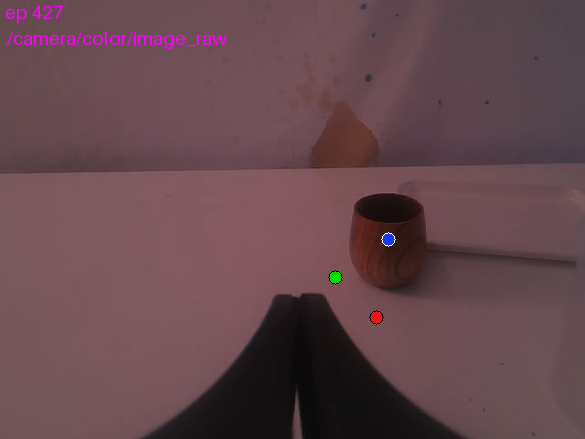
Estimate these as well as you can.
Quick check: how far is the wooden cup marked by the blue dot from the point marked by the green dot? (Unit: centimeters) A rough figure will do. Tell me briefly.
They're about 8 cm apart.
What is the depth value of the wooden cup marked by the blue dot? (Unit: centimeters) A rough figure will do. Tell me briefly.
The camera is 40 cm from the wooden cup marked by the blue dot.
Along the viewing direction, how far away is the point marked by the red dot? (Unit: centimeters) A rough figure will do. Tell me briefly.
I'd estimate 40 cm.
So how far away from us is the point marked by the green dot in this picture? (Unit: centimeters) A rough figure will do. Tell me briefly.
45 cm or so.
